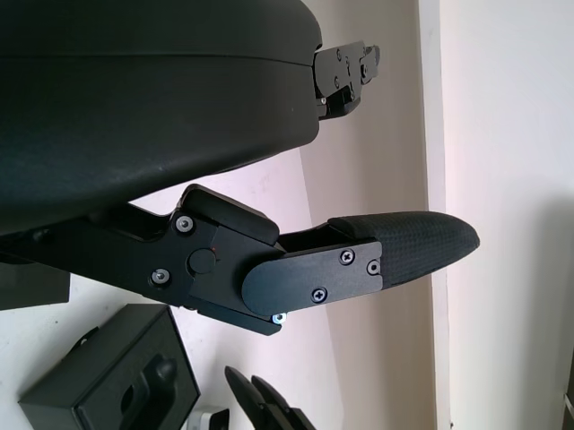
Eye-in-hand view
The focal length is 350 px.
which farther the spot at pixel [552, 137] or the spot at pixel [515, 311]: The spot at pixel [515, 311].
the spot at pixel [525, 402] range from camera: 55.3 centimeters.
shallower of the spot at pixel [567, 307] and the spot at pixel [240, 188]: The spot at pixel [240, 188].
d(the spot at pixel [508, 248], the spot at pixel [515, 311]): 10.4 centimeters.
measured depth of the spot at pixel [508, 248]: 46.3 centimeters.
